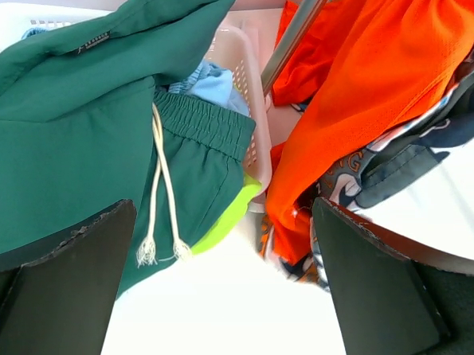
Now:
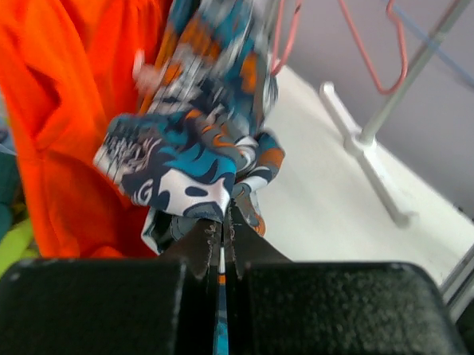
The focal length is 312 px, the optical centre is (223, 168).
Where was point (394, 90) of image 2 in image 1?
out of view
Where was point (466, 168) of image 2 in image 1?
out of view
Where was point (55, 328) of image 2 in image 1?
on the gripper
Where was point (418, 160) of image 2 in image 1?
out of view
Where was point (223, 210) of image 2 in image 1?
moved
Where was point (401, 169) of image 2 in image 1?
out of view
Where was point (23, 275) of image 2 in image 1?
on the gripper
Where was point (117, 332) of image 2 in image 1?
on the gripper
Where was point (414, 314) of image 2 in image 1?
on the gripper
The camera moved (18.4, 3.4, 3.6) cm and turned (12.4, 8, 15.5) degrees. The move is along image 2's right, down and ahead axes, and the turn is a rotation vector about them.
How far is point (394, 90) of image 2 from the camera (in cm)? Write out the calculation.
Same point in image 1: out of view, so can't triangulate
Depth by eye ≈ 52.8 cm
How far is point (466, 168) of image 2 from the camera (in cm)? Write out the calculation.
Same point in image 1: out of view, so can't triangulate
Depth by eye ≈ 61.1 cm
